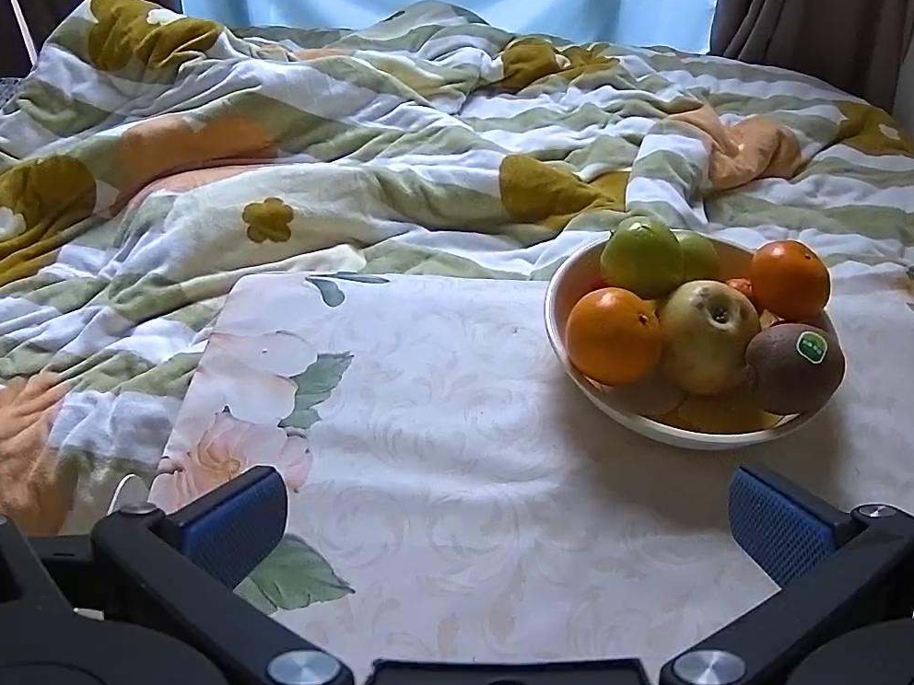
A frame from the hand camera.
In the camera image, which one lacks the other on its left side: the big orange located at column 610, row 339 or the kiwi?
The big orange
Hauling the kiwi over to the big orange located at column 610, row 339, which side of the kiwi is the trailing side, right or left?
Right
